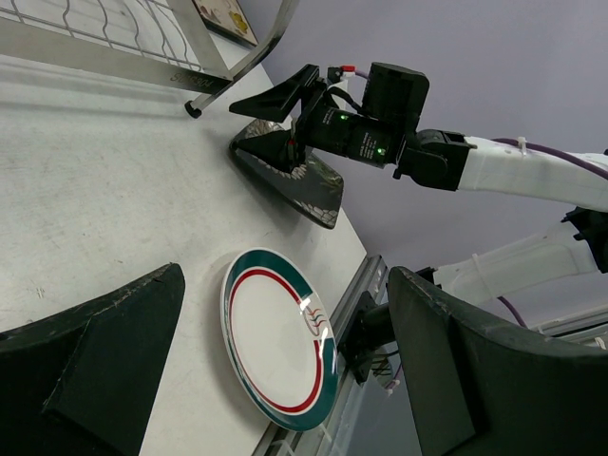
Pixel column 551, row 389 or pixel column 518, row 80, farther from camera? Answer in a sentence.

Depth comparison of pixel column 551, row 389 and pixel column 518, row 80: the farther is pixel column 518, row 80.

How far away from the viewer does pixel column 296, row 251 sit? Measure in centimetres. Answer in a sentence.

Pixel column 296, row 251 is at a depth of 56 centimetres.

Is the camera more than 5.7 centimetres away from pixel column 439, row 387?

Yep

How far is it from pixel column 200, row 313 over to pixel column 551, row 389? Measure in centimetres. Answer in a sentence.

distance from pixel column 200, row 313 to pixel column 551, row 389 is roughly 33 centimetres

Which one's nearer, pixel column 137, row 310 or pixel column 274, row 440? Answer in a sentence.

Comparing pixel column 137, row 310 with pixel column 274, row 440, the nearer to the camera is pixel column 137, row 310.

